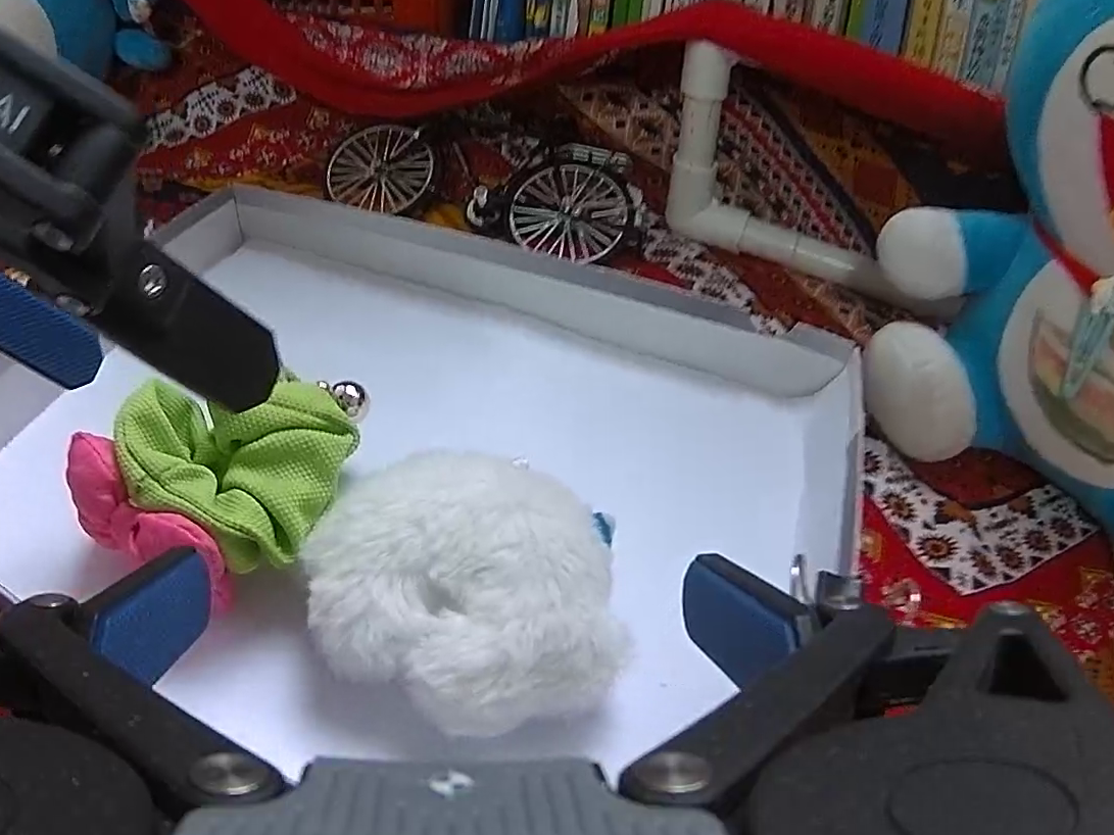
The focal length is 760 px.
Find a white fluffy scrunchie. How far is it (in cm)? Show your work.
Position in the image: (459, 576)
Edges: (309, 625), (610, 562)
Apparent size = √((610 − 309)² + (625 − 562)²) = 308 px
True size ≈ 8.0 cm
Distance = focal length × true size ÷ apparent size = 760 × 8.0 ÷ 308 = 19.7 cm
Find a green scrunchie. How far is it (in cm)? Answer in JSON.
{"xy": [255, 475], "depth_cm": 21.2}
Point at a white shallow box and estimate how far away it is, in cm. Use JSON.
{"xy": [709, 433], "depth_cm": 28.2}
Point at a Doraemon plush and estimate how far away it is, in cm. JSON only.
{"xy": [1106, 327], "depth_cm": 20.0}
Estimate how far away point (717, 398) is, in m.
0.296
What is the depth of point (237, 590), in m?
0.221
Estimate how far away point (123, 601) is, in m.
0.097
